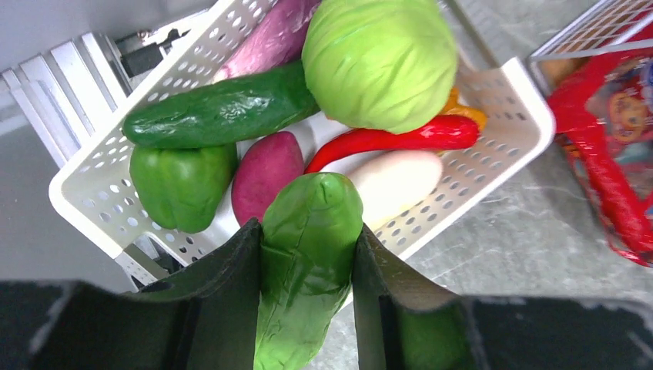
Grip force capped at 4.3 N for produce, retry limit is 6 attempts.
### I'm trying to tell which is farther from the camera, the purple tuber at pixel [265, 173] or the pale-green cabbage at pixel [379, 62].
The purple tuber

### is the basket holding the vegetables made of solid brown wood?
No, it's white plastic with holes in it.

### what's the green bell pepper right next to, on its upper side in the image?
It's right next to the cucumber.

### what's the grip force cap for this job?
4.3 N

### Report the depth value at the white basket at pixel [508, 147]. [m]
0.247 m

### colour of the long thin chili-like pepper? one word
Red

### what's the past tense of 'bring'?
Brought

### Is the green pepper at pixel [181, 186] small enough across to fit a 0.03 m opening?
No

